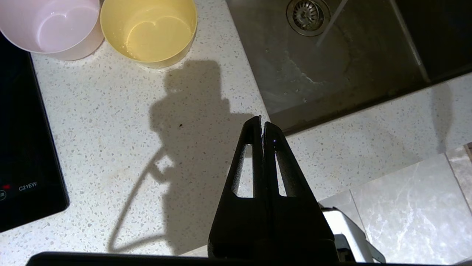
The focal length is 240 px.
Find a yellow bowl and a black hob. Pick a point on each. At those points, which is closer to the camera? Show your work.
Yellow bowl: pixel (148, 26), depth ≈ 34.6 cm
Black hob: pixel (33, 194), depth ≈ 30.1 cm
Comparison: 30.1 < 34.6
Answer: black hob
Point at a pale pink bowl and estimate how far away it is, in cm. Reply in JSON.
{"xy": [51, 27], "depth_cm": 33.4}
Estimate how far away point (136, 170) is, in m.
0.32
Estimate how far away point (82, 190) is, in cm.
31.1
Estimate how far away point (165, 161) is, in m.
0.32
